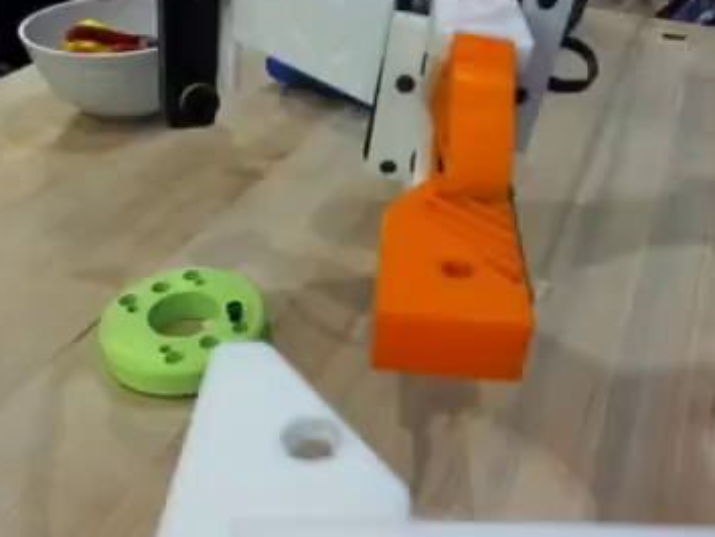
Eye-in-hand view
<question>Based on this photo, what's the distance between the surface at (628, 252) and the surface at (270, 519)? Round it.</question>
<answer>43 cm</answer>
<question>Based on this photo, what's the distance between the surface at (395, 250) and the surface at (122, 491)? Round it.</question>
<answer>22 cm</answer>
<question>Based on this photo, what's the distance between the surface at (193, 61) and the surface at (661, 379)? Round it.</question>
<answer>30 cm</answer>
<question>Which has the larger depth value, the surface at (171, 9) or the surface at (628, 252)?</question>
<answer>the surface at (628, 252)</answer>
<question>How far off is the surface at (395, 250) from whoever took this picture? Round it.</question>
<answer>19 cm</answer>
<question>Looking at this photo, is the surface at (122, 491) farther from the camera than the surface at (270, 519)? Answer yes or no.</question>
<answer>yes</answer>
